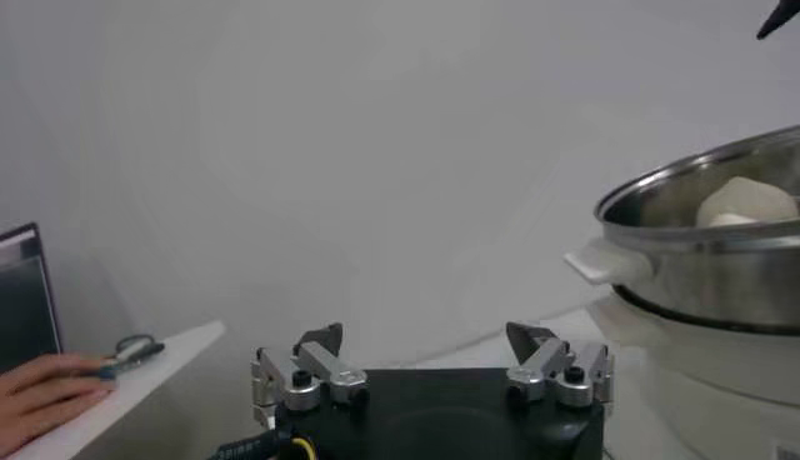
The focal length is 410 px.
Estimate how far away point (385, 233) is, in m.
0.700
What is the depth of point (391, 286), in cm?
71.5
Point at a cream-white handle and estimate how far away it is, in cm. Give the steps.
Position in the image: (606, 264)
Endpoints: (568, 262), (648, 258)
Size in pixels = √((648 - 568)² + (262 - 258)²) = 80 px
Physical size ≈ 6.7 cm
Distance from the camera = focal length · physical size / size in pixels = 410 · 6.7 / 80 = 34.3 cm
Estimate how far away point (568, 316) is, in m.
0.675
